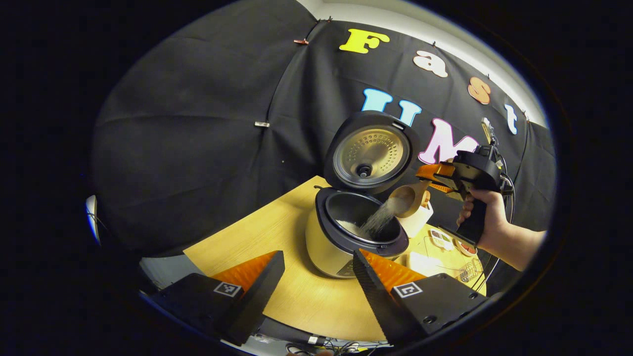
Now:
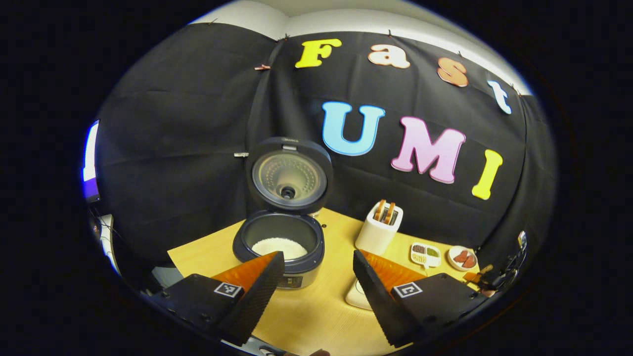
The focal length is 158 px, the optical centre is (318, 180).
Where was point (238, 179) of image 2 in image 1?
[253, 151]
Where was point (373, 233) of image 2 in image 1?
[414, 214]
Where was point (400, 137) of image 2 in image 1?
[429, 135]
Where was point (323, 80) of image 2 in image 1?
[368, 68]
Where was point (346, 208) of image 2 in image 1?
hidden
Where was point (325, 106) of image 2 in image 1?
[367, 91]
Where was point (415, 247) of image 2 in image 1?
[433, 232]
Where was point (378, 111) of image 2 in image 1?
[415, 107]
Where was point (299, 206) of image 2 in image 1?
[367, 185]
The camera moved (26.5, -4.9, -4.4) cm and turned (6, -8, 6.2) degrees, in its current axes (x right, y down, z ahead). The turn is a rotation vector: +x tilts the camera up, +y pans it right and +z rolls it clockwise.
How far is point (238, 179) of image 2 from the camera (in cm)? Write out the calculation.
Match in image 1: (253, 151)
Lens distortion: too large to triangulate
Depth ≈ 97.1 cm
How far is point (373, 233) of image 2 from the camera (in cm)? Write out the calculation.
Match in image 1: (414, 214)
Lens distortion: too large to triangulate
Depth ≈ 48.2 cm
